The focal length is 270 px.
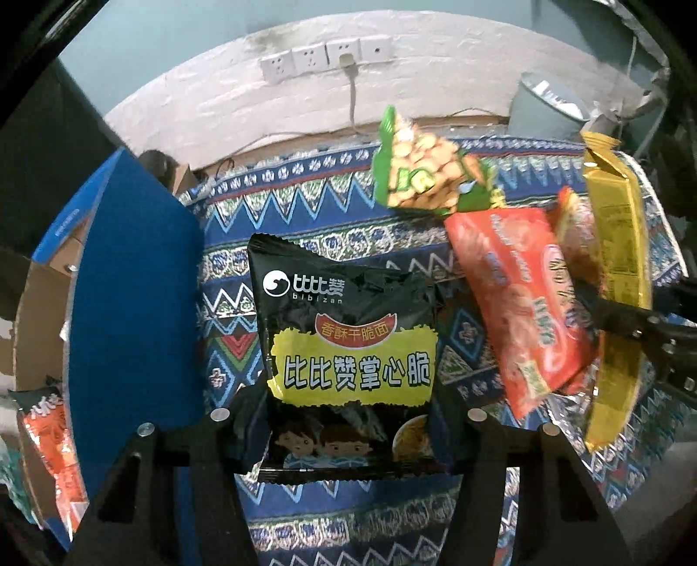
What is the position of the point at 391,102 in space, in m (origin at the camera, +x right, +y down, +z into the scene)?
(0.133, -0.572, 0.644)

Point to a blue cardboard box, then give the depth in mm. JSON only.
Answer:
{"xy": [131, 305], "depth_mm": 116}

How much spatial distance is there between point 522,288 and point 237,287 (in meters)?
0.197

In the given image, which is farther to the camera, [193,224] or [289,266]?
[193,224]

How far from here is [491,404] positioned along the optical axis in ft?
0.526

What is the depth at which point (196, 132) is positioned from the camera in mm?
607

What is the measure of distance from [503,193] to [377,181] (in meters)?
0.145

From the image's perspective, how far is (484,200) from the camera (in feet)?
0.519

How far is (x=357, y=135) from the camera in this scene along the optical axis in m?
0.738

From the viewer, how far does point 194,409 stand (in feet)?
0.472

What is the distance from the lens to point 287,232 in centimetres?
20.4

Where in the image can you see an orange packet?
[52, 444]

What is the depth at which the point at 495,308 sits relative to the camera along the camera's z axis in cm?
15.9

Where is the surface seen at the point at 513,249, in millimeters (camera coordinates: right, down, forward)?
(110, -29, 151)

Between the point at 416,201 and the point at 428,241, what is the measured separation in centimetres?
6.2

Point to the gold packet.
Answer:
(617, 261)

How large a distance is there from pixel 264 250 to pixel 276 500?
0.517 ft

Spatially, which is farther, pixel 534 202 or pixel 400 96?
pixel 400 96

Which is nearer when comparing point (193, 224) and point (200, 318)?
point (200, 318)

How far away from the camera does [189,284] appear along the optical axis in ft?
0.589

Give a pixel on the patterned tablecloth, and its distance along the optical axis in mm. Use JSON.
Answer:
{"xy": [305, 209], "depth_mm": 210}
